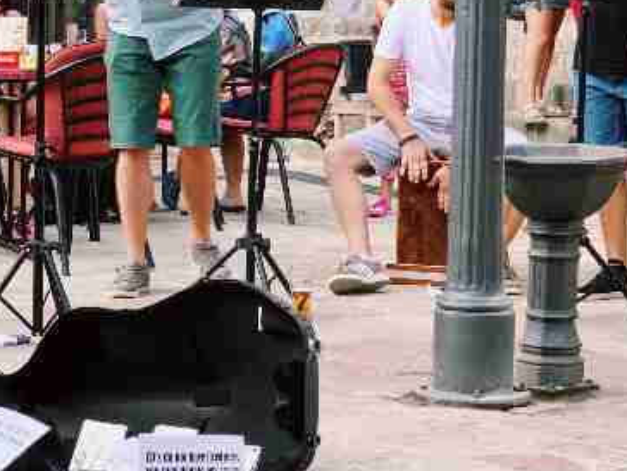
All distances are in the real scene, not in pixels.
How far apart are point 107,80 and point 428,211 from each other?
1254mm

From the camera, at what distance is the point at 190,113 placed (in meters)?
8.33

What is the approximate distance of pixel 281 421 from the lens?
206 inches

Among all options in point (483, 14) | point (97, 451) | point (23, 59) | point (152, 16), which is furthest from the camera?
point (23, 59)

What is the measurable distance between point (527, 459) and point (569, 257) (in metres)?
1.15

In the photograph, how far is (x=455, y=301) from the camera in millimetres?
6288

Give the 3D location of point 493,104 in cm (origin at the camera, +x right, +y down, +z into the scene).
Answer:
(46, -34, 623)

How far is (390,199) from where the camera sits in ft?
39.8

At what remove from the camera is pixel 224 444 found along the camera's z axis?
4843 mm

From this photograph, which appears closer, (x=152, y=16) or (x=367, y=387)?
(x=367, y=387)

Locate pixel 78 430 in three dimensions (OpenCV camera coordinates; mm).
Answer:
(-535, 442, 5514)

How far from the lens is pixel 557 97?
15.8 m

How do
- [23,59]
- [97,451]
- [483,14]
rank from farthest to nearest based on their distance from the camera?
1. [23,59]
2. [483,14]
3. [97,451]

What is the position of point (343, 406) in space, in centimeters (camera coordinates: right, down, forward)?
(8, 44, 622)

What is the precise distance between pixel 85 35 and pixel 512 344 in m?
8.31

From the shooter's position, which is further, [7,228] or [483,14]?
[7,228]

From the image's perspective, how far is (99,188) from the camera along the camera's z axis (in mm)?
10751

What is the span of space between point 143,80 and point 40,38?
1.29 metres

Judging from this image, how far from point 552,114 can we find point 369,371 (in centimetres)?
815

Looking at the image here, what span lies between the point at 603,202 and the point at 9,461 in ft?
7.05

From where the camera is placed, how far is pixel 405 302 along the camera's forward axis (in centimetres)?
833

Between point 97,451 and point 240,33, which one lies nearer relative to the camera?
point 97,451

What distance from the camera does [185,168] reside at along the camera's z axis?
8.59 meters
